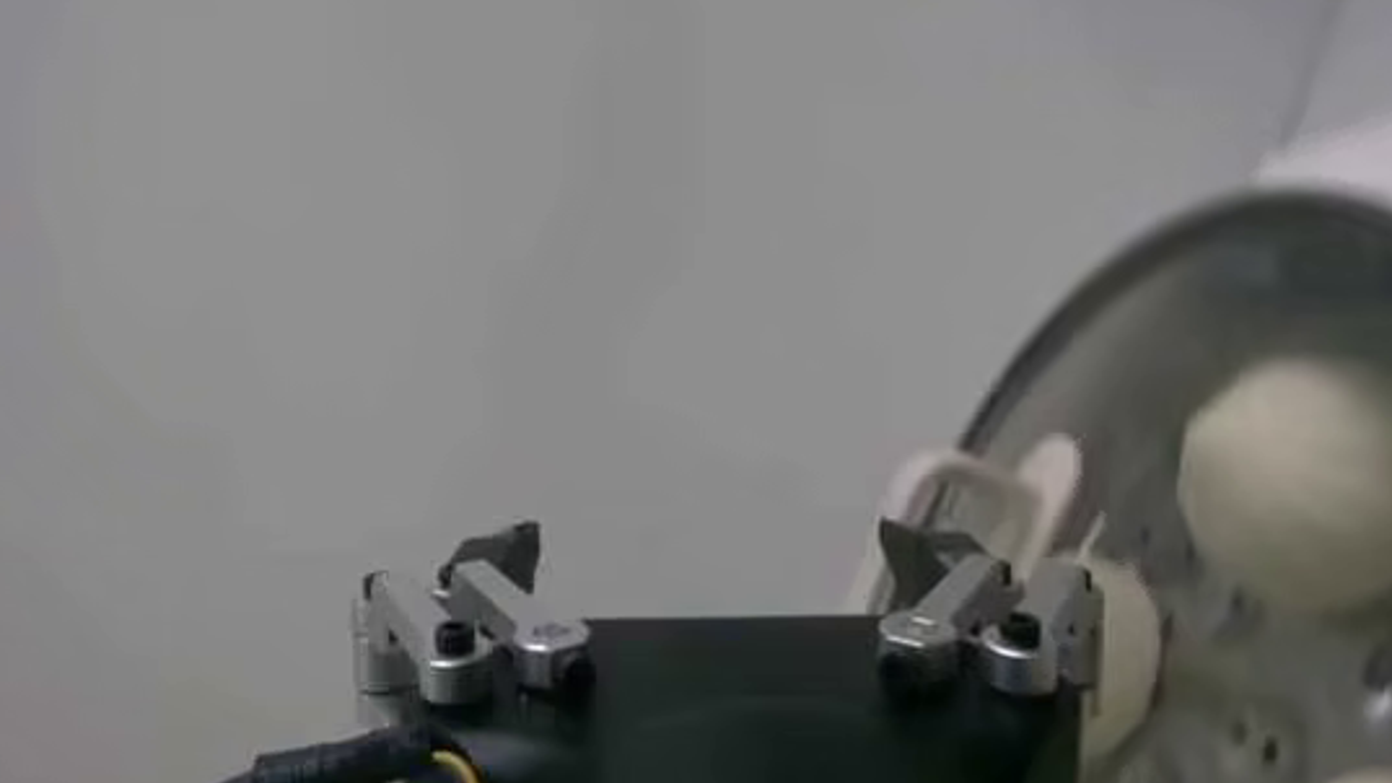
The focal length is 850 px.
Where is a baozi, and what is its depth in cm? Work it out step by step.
Pixel: (1307, 478)
Opposite edges: (1290, 611), (1340, 362)
Size in the image = sqrt((1340 - 1290)**2 + (611 - 362)**2) = 254 px
True size ~ 7.8 cm
Distance from the camera = focal length * true size / size in the image = 850 * 7.8 / 254 = 26.1 cm
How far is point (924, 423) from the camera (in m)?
0.584
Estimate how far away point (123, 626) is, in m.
0.562
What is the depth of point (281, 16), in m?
0.561
